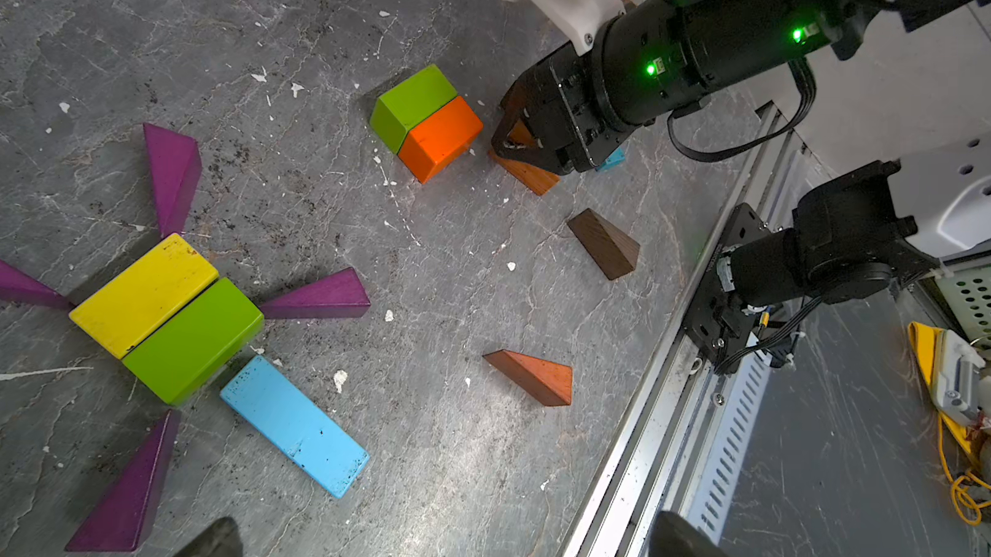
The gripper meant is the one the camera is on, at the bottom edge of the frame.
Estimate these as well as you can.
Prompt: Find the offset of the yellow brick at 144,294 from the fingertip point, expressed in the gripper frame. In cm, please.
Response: left 14.9 centimetres, up 0.3 centimetres, forward 12.3 centimetres

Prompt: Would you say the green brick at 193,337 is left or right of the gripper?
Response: left

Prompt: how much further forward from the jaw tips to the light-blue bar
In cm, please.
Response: approximately 11.7 centimetres

